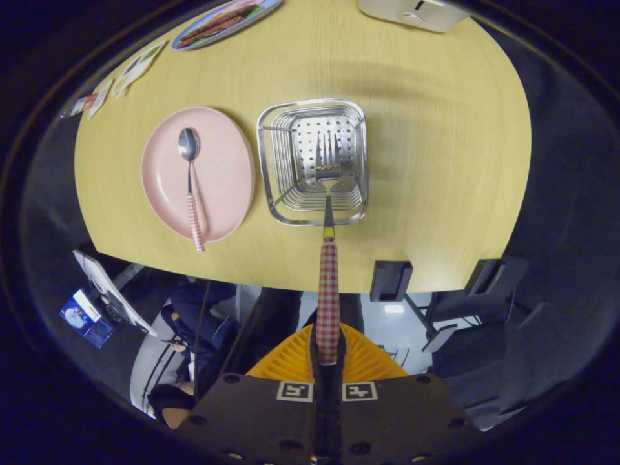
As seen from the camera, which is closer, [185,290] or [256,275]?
[256,275]

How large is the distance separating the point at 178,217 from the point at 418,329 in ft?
5.761

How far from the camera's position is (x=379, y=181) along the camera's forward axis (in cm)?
22.5

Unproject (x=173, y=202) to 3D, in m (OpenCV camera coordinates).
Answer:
(-0.219, -0.055, 0.275)

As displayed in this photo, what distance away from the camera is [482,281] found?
0.811ft

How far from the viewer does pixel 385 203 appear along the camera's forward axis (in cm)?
23.7

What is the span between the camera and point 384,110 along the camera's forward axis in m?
0.181

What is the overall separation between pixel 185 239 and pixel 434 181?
38.9 cm

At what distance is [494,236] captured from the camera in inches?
8.88

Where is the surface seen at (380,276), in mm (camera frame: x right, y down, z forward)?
(97, 71, 272)

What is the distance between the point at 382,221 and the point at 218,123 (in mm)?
255

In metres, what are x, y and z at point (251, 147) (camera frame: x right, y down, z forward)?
(-0.074, -0.117, 0.226)

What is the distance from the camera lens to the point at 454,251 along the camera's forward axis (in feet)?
0.822

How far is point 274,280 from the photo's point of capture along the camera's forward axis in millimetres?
323

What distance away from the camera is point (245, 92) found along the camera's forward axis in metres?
0.190

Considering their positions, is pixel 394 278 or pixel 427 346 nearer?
pixel 394 278

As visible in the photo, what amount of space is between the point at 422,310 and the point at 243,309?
109.5 centimetres

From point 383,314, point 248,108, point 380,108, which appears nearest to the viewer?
point 380,108

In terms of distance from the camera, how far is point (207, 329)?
0.854m

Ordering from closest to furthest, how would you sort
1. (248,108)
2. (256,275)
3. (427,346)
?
(248,108)
(256,275)
(427,346)

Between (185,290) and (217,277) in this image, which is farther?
(185,290)

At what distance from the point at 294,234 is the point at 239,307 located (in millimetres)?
1155

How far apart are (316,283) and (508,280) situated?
822mm
